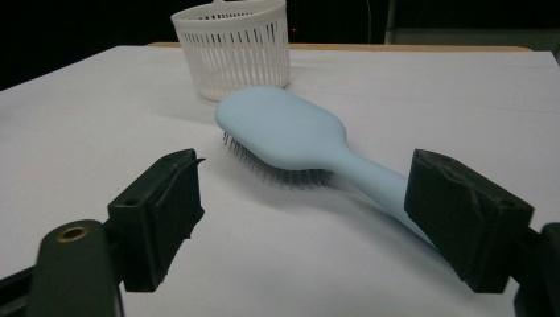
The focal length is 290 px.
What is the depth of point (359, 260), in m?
0.158
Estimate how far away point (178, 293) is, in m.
0.156
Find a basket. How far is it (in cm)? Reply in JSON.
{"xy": [231, 33], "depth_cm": 28.7}
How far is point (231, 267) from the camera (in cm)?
16.5
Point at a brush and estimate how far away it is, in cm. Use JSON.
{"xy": [284, 134], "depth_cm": 20.0}
